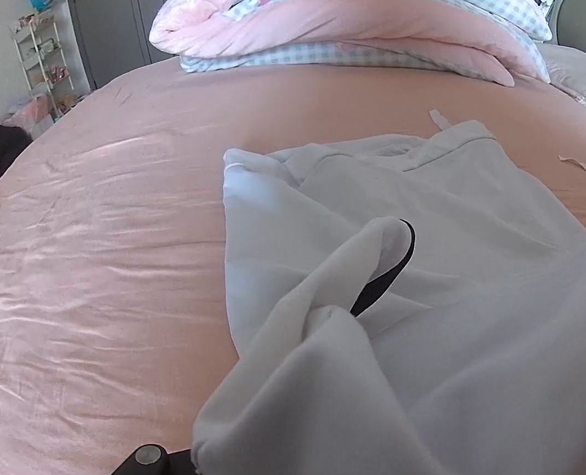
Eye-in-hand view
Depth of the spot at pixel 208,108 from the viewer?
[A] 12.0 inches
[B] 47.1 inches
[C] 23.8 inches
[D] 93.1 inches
C

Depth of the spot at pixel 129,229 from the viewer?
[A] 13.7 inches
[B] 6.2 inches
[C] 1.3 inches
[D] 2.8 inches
A

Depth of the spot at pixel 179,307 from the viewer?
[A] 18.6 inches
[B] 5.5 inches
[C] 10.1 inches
C

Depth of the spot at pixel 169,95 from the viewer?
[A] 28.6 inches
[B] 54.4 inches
A

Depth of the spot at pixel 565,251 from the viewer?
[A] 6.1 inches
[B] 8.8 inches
B

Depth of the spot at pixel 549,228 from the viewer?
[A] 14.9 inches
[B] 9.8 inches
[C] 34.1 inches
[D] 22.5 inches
B

